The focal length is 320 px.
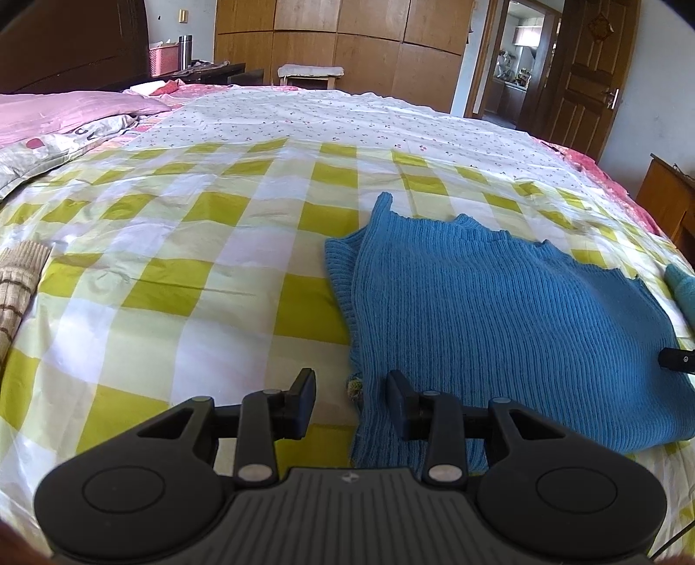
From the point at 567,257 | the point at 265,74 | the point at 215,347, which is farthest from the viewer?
the point at 265,74

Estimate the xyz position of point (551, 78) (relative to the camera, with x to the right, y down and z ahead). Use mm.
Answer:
(1965, -2176, 2118)

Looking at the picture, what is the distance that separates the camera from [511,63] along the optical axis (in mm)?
4228

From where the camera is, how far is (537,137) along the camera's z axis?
253.2 cm

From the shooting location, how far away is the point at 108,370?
0.159m

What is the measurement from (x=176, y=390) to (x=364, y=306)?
0.123 m

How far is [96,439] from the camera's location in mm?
131

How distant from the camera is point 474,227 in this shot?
300 mm

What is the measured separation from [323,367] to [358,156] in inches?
14.58

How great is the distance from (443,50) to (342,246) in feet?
7.146

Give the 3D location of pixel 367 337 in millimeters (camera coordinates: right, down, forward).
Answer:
(10, 19, 178)

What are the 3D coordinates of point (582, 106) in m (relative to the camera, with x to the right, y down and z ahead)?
(1.886, -1.576, 1.743)

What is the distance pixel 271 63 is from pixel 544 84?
2.714 m

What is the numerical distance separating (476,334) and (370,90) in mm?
2160

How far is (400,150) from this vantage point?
51.3 centimetres

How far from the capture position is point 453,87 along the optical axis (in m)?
1.780

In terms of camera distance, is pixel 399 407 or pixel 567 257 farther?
pixel 567 257

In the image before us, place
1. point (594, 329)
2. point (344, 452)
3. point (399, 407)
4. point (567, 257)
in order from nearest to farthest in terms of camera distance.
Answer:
point (399, 407)
point (344, 452)
point (594, 329)
point (567, 257)

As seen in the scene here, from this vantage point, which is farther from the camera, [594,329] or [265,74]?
[265,74]

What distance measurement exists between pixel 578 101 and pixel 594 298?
9.200ft

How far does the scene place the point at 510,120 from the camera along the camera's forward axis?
4.114m

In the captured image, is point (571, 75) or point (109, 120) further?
point (571, 75)

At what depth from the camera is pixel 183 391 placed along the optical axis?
0.163 metres
